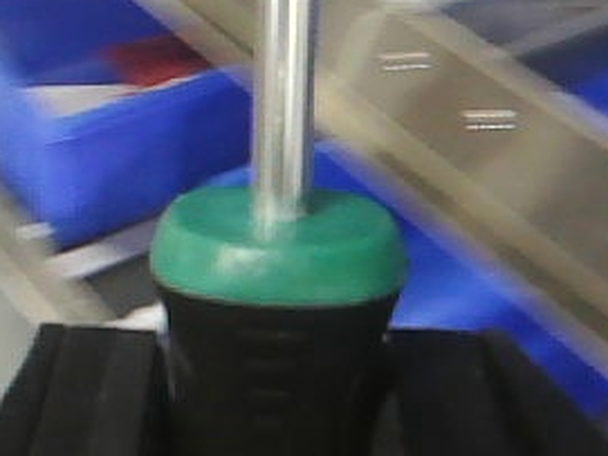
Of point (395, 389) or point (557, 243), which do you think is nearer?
point (395, 389)

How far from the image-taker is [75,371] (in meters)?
0.108

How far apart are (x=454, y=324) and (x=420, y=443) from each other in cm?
88.0

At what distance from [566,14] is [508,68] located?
3.44 inches

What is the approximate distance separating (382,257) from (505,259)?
1.332 ft

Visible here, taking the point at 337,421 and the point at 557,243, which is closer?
the point at 337,421

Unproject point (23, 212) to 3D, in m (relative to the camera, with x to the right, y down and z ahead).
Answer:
(-0.298, -0.017, 1.177)

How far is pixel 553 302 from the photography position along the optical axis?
493mm

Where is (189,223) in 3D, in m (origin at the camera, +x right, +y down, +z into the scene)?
(-0.011, 0.000, 0.112)

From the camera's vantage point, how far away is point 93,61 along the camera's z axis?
1454 mm

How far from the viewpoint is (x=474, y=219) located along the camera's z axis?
0.516 metres

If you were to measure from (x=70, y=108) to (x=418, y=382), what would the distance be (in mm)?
1305

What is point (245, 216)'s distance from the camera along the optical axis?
113 millimetres

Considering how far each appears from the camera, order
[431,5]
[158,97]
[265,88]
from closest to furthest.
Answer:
[265,88], [431,5], [158,97]

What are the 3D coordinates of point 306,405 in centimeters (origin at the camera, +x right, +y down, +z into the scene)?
(0.0, 1.7, 10.9)

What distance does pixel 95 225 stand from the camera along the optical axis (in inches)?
46.25

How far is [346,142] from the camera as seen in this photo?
22.41 inches

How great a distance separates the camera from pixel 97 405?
10.3 cm

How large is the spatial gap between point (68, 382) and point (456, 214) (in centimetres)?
42.8

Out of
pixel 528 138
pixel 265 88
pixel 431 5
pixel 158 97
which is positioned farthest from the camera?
pixel 158 97

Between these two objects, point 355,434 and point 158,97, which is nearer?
point 355,434

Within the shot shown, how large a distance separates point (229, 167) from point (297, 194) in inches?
45.42

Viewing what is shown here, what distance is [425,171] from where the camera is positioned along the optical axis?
53.1 cm
